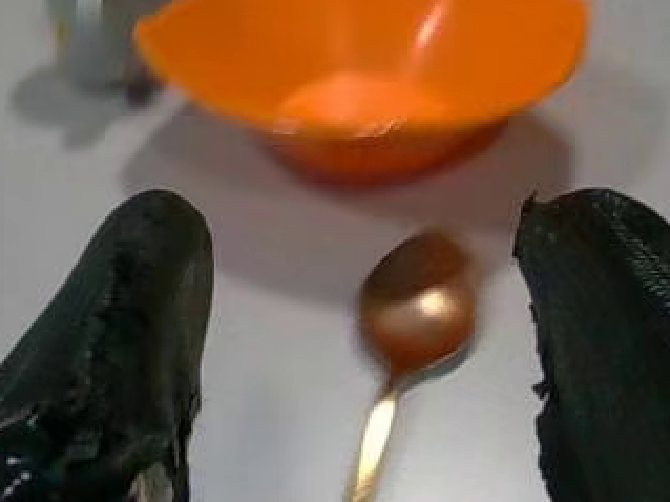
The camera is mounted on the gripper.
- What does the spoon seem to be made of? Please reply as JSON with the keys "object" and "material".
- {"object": "spoon", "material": "metal"}
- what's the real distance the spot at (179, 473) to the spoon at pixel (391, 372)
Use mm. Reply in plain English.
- A string stretched from the spot at (179, 473) to the spoon at pixel (391, 372) would measure 209 millimetres.
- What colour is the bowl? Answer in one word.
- Orange
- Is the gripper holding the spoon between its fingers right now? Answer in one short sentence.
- No, the spoon is lying between the open fingers without being gripped.
